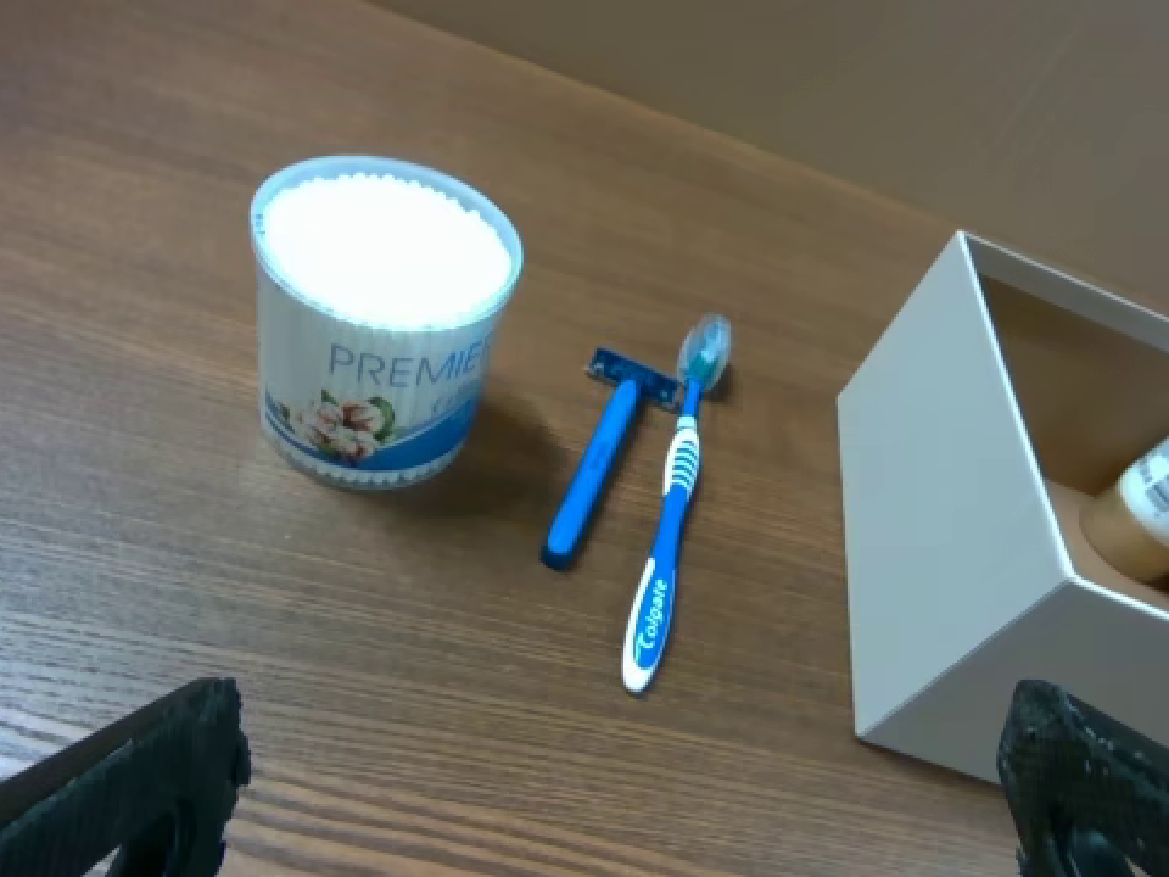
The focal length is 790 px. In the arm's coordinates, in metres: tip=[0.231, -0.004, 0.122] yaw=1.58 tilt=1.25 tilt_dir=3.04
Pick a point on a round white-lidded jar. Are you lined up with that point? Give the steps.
Round white-lidded jar: pixel (386, 244)
Going straight down, the gripper lands: below the image
Error right in the image ≈ -0.056 m
Error up in the image ≈ 0.168 m
Image right, in the arm's axes = (cos(yaw), sin(yaw)) = (cos(1.58), sin(1.58)) = (-0.009, 1.000)
Image up, in the arm's axes = (-sin(yaw), cos(yaw)) = (-1.000, -0.009)
Move = error right × image right + error up × image up = -0.056 × (-0.009, 1.000) + 0.168 × (-1.000, -0.009) = (-0.167, -0.058) m
Goal = tip + move = (0.231, -0.004) + (-0.167, -0.058) = (0.064, -0.062) m
Length of the move = √((-0.167)² + (-0.058)²) = 0.177 m
Lined up (within 0.02 m)? 0.177 ≥ 0.02, so no
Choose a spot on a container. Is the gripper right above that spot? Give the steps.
Container: pixel (368, 381)
Going straight down, the gripper lands: below the image
Error right in the image ≈ -0.052 m
Error up in the image ≈ 0.134 m
Image right, in the arm's axes = (cos(yaw), sin(yaw)) = (cos(1.58), sin(1.58)) = (-0.009, 1.000)
Image up, in the arm's axes = (-sin(yaw), cos(yaw)) = (-1.000, -0.009)
Move = error right × image right + error up × image up = -0.052 × (-0.009, 1.000) + 0.134 × (-1.000, -0.009) = (-0.134, -0.053) m
Goal = tip + move = (0.231, -0.004) + (-0.134, -0.053) = (0.097, -0.057) m
Length of the move = √((-0.134)² + (-0.053)²) = 0.144 m
Lined up (within 0.02 m)? 0.144 ≥ 0.02, so no
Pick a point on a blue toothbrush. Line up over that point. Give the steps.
Blue toothbrush: pixel (709, 342)
Going straight down, the gripper lands: below the image
Error right in the image ≈ 0.080 m
Error up in the image ≈ 0.243 m
Image right, in the arm's axes = (cos(yaw), sin(yaw)) = (cos(1.58), sin(1.58)) = (-0.009, 1.000)
Image up, in the arm's axes = (-sin(yaw), cos(yaw)) = (-1.000, -0.009)
Move = error right × image right + error up × image up = 0.080 × (-0.009, 1.000) + 0.243 × (-1.000, -0.009) = (-0.244, 0.078) m
Goal = tip + move = (0.231, -0.004) + (-0.244, 0.078) = (-0.013, 0.074) m
Length of the move = √((-0.244)² + 0.078²) = 0.256 m
Lined up before moving (within 0.02 m)? 0.256 ≥ 0.02, so no
